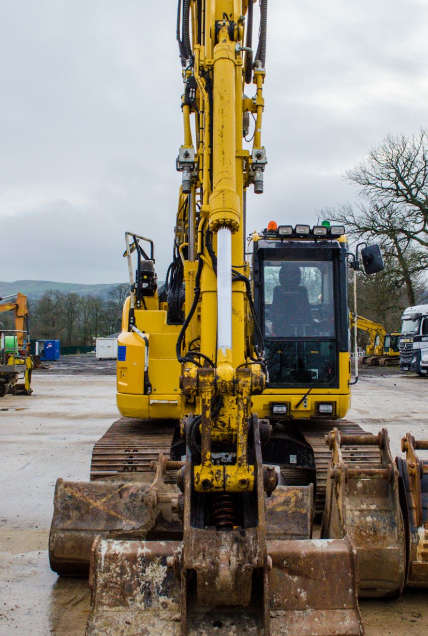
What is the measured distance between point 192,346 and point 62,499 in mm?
1373

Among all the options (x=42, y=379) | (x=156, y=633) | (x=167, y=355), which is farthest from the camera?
(x=42, y=379)

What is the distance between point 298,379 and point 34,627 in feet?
11.1

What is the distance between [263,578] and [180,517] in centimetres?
75

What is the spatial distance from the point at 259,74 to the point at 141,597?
3.77m

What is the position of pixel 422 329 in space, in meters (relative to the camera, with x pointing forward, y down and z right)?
(32.15, 0.54, 9.93)

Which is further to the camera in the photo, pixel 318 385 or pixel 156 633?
pixel 318 385

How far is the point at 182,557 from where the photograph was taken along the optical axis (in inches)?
119

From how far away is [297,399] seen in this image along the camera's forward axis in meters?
6.53

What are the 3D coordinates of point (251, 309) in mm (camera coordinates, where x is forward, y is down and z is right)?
(4397, -55, 245)

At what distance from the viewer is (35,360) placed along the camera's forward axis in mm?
38395

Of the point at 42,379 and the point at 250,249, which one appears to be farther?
the point at 42,379

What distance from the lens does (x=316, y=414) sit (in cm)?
656

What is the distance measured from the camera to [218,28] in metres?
4.63

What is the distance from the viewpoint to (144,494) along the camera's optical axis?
4.70 meters

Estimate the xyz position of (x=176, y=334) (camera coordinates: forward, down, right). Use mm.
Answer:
(6293, 150, -346)

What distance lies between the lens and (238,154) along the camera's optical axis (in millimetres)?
4651

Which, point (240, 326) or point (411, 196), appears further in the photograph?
point (411, 196)

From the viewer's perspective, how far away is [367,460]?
20.0 ft

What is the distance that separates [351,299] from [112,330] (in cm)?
3538

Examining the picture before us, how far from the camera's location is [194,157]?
4742 mm

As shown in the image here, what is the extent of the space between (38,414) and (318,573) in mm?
13478

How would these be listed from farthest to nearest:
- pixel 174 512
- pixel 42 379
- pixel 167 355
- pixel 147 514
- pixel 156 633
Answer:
1. pixel 42 379
2. pixel 167 355
3. pixel 147 514
4. pixel 174 512
5. pixel 156 633
